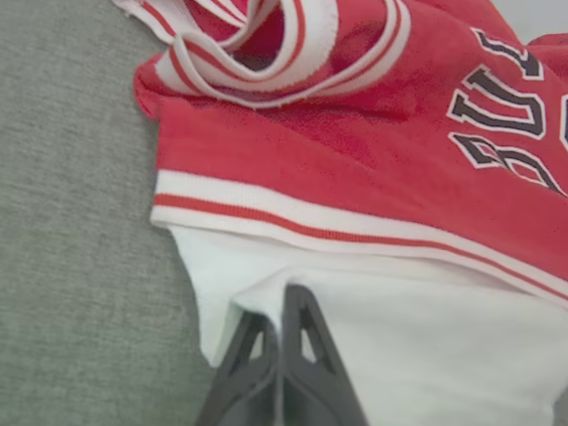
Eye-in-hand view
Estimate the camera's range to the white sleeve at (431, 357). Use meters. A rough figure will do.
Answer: It's about 0.14 meters away.
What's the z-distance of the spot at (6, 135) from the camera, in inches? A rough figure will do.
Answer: About 6 inches.
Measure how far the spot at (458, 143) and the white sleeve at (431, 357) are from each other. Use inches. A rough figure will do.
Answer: Approximately 5 inches.
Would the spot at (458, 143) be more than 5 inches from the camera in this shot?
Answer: yes
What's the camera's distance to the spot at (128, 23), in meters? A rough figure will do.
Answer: Close to 0.20 meters.
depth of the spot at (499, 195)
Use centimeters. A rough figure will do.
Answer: Looks like 21 centimeters.
